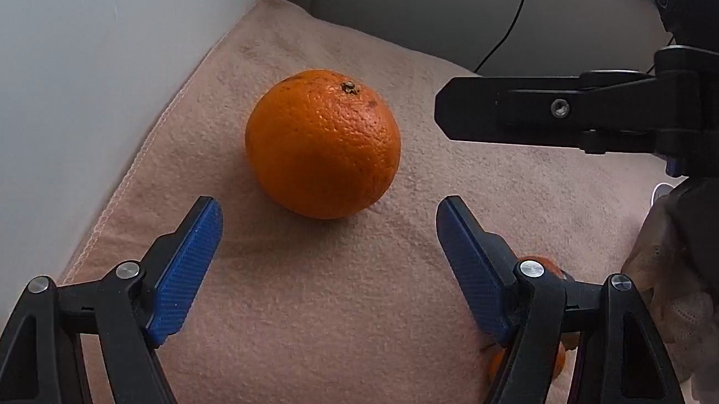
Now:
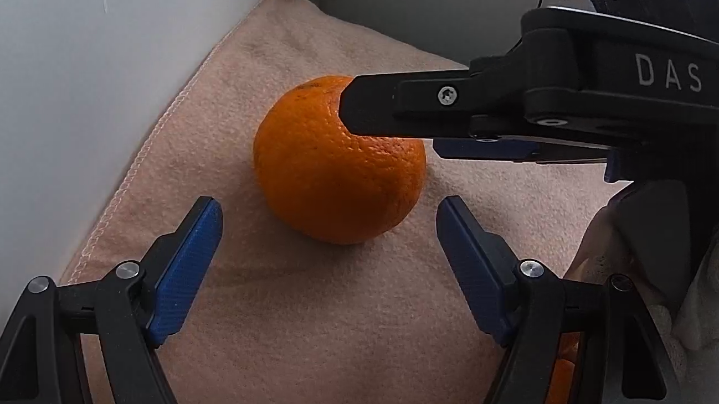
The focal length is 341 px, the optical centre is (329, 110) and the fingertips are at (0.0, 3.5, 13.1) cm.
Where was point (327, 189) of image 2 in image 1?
[309, 168]
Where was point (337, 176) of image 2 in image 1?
[317, 155]
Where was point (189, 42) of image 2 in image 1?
[187, 45]
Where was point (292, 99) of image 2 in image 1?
[278, 90]
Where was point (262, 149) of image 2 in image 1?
[252, 135]
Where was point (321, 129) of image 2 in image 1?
[301, 113]
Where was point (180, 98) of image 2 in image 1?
[180, 95]
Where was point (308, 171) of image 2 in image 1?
[292, 152]
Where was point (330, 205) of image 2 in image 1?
[311, 180]
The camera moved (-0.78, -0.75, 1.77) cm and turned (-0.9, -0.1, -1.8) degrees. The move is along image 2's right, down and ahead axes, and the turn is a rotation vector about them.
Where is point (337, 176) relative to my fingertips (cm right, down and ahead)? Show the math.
Same point in image 1: (317, 155)
Lens distortion: small
Corrected for the turn = (317, 155) rotated by (0.9, 0.1, 1.8) degrees = (316, 149)
Parallax in y = 149 - 176 = -27 px
Pixels from centre = 149 - 110 = 39 px
Depth = (focal length × move down - pixels from centre × move ahead) / parallax = (341 × (-0.75) - 39 × 1.77) / (-27) = (-255.75 - 69.03) / (-27) = -324.78 / (-27) = 12.0 cm
Right of the camera = (x - centre x) × depth / focal length = (337 - 329) × 12.0 / 341 = 0.3 cm
Down from the camera = (y - centre y) × depth / focal length = (176 - 110) × 12.0 / 341 = 2.3 cm
Offset = (right, down, depth) - fingertips = (0.3, 2.3, 12.0) - (0.0, 3.5, 13.1) = (0.3, -1.2, -1.1) cm
Between the fingers? maybe
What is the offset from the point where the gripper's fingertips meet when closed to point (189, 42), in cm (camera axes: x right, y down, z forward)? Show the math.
Same point in image 1: (187, 45)
Lens distortion: small
Corrected for the turn = (187, 45) rotated by (0.9, 0.1, 1.8) degrees = (189, 35)
Parallax in y = 35 - 42 = -7 px, too small to triangulate
Estimated depth ≈ 15.6 cm
Right of the camera ≈ -6.9 cm
Down from the camera ≈ -3.3 cm
Offset = (right, down, depth) - fingertips = (-6.9, -3.3, 15.6) - (0.0, 3.5, 13.1) = (-6.9, -6.8, 2.5) cm
Between the fingers? no
